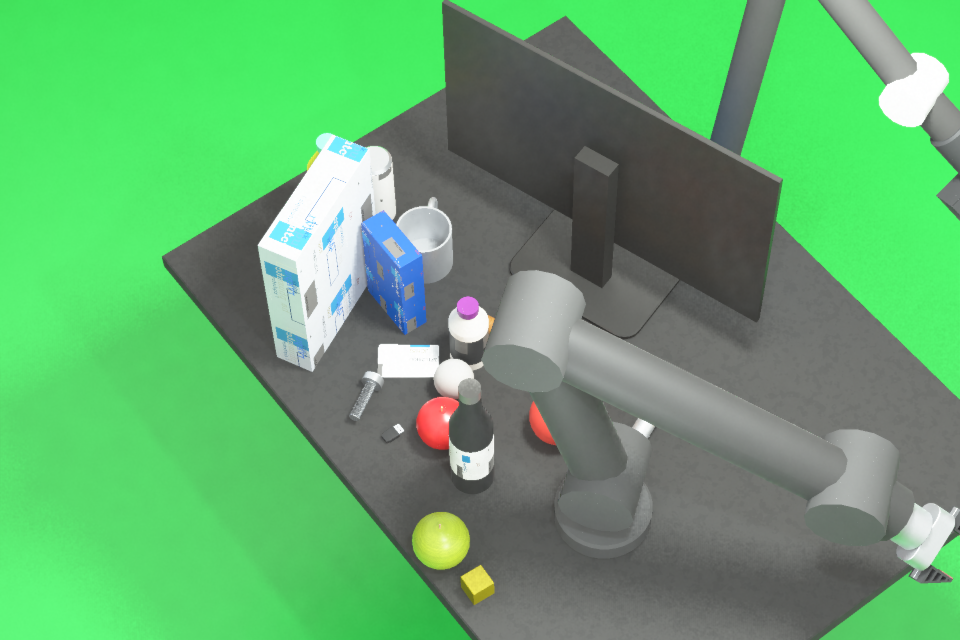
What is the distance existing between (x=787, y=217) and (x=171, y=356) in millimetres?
1169

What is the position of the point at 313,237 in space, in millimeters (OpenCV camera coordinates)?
(-221, -109, 2917)

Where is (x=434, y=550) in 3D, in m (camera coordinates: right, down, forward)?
(-0.060, 0.303, 2.899)

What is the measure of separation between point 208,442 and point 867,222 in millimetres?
1286

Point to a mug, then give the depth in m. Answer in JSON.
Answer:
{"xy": [430, 238], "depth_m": 3.240}

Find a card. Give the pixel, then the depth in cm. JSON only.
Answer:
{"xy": [408, 360], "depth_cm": 313.0}

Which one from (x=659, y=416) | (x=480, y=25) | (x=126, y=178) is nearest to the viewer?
(x=659, y=416)

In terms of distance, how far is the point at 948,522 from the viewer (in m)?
2.78

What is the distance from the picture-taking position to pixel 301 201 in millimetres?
2941

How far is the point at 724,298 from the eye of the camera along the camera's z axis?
120.11 inches

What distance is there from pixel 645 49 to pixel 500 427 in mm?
1475

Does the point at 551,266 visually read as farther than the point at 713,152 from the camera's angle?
Yes

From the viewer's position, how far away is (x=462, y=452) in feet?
9.58

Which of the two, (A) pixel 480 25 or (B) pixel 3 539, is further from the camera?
(B) pixel 3 539

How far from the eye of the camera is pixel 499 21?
4.39m

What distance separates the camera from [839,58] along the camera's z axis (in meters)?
4.32

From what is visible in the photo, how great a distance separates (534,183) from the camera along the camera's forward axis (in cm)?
313.7

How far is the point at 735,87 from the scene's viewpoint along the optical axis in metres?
2.90

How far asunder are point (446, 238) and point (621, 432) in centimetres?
48.9
